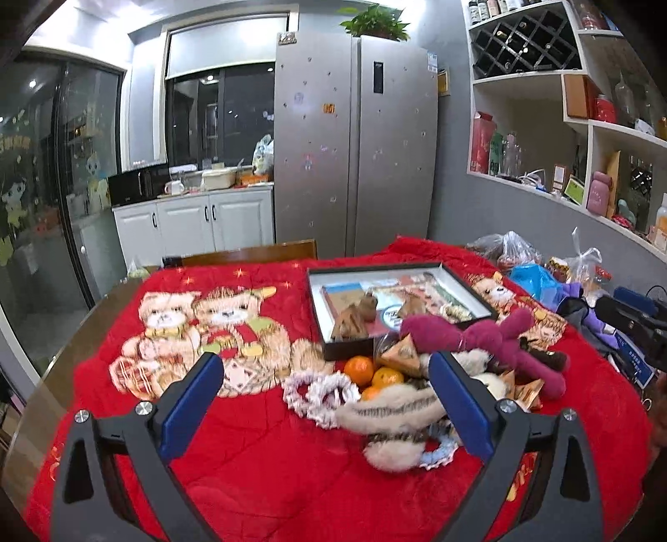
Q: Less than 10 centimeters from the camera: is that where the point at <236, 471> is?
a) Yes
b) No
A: b
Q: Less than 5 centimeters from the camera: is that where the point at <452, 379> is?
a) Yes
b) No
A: b
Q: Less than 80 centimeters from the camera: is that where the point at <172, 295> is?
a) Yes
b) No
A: a
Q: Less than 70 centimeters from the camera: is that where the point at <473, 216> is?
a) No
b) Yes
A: a
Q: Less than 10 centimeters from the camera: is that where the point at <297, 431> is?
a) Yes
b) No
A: b
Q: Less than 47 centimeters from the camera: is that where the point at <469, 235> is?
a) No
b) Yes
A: a
